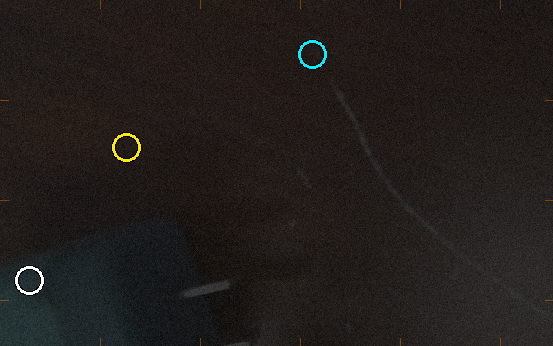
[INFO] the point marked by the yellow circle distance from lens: 10.3 centimeters.
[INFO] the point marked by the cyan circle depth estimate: 8.9 centimeters.
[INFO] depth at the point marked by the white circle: 8.2 centimeters.
